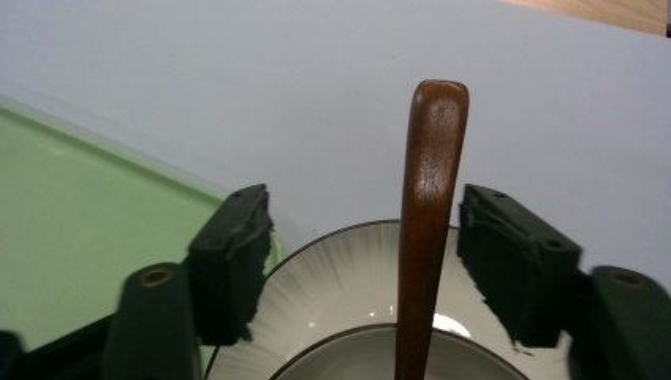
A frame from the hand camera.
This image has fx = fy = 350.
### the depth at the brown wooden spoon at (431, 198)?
about 9.1cm

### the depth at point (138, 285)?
about 6.5cm

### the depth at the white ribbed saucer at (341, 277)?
about 17.9cm

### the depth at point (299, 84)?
about 25.0cm

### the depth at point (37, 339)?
about 18.1cm

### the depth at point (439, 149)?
about 9.3cm

